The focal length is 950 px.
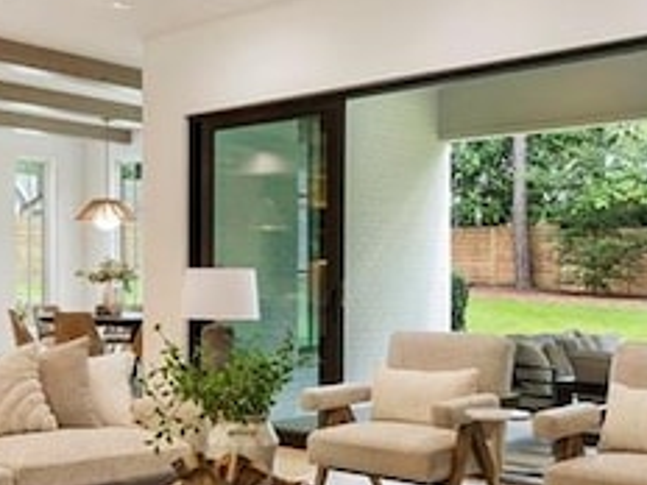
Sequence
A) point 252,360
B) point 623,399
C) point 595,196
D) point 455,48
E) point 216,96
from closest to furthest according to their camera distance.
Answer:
point 252,360 → point 623,399 → point 455,48 → point 216,96 → point 595,196

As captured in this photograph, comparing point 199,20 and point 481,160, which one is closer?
point 199,20

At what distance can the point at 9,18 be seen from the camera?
6.97 meters

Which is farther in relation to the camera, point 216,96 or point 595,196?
point 595,196

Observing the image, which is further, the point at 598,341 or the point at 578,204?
the point at 578,204

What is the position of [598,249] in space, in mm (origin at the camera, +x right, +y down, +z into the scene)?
(2811, 120, 10402)

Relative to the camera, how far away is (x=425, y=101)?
8462 mm

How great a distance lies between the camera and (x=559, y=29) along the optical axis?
5524 millimetres

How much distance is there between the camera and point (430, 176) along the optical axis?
858 centimetres

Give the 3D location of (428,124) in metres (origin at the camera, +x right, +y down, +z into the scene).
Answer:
(0.86, -0.98, 8.50)

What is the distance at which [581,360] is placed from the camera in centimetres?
736

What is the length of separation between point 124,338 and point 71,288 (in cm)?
309

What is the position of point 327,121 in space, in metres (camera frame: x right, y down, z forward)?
(0.01, -0.79, 6.62)

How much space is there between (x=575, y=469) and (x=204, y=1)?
4.31m

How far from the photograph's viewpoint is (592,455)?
4.01 metres

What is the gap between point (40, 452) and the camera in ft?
12.3

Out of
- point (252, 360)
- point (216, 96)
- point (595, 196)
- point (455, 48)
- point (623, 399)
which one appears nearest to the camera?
point (252, 360)

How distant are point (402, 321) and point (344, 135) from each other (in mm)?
2096

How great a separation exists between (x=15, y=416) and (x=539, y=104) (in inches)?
215

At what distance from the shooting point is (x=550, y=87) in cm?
816

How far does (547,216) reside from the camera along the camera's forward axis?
10.7m

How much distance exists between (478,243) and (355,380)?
14.0ft

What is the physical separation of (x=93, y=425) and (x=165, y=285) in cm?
295
